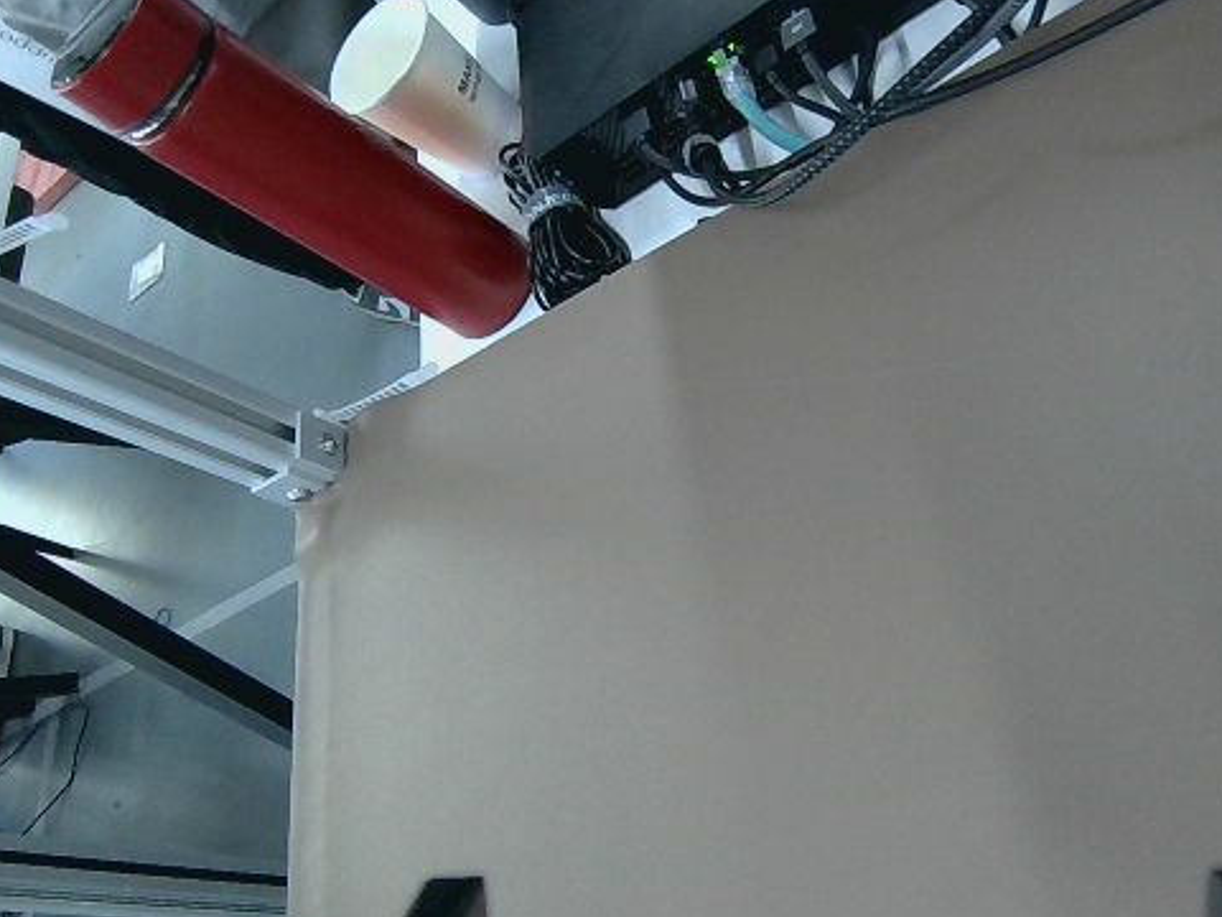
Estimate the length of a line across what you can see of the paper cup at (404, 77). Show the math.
Real span ≈ 10.2 cm
Opposite edges: (354, 27), (494, 167)
Span in pixels = √((494 - 354)² + (167 - 27)²) = 198 px
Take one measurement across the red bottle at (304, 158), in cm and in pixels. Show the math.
Real span ≈ 5.8 cm
Opposite edges: (262, 219), (338, 110)
Span in pixels = √((338 - 262)² + (219 - 110)²) = 133 px
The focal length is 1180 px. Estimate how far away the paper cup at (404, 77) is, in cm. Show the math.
Distance from the camera = focal length × real span / span in pixels = 1180 × 10.2 / 198 = 60.8 cm
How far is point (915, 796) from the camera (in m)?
0.33
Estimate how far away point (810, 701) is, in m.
0.36
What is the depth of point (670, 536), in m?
0.41
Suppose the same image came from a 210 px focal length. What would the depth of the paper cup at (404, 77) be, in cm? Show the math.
Distance from the camera = focal length × real span / span in pixels = 210 × 10.2 / 198 = 10.8 cm
